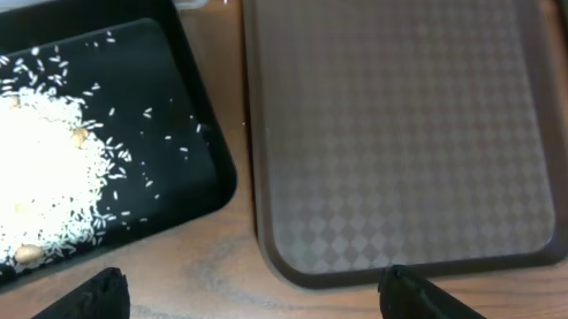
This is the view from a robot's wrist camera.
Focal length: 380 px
Operator: State the lateral offset of the black tray at (142, 68) with respect to the gripper tips. (Unit: inches) Digits only. Positive means right.
Robot: -3.6
Operator: Looking down the gripper's axis, how far ahead of the tips is the black tray at (142, 68) in inches? Digits only.
Robot: 9.4
